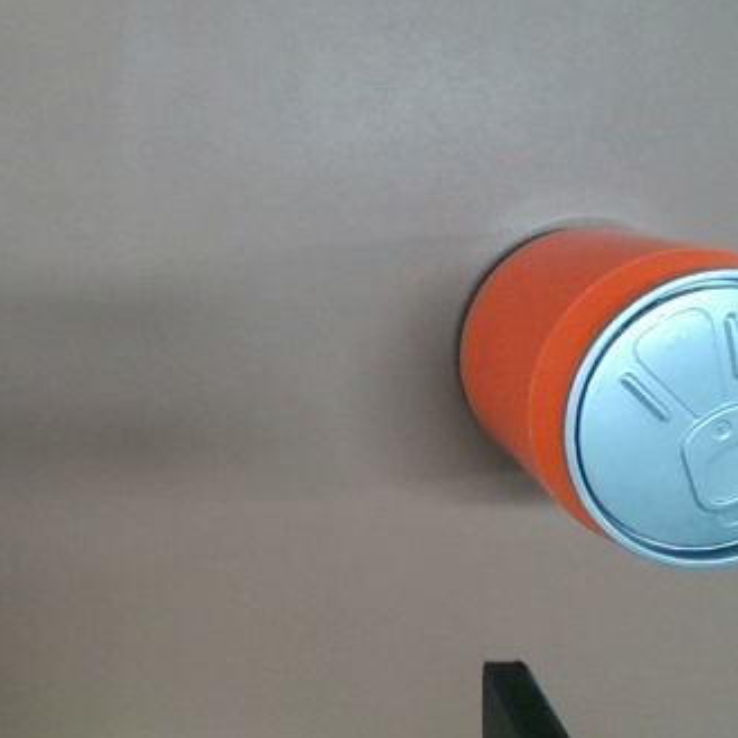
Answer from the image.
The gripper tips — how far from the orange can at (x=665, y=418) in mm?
356 millimetres
